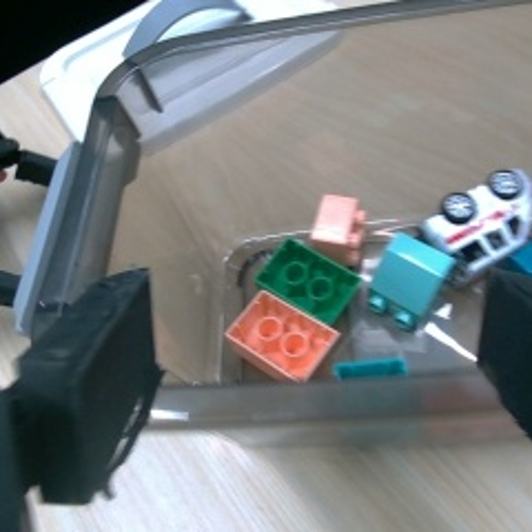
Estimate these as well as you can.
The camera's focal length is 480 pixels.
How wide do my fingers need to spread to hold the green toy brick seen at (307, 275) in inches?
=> Roughly 1.2 inches.
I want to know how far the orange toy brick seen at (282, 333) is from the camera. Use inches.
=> 9.4 inches.
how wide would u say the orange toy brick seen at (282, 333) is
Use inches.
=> I'd estimate 1.3 inches.
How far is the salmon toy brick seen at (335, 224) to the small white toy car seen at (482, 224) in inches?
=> Around 2.8 inches, point to point.
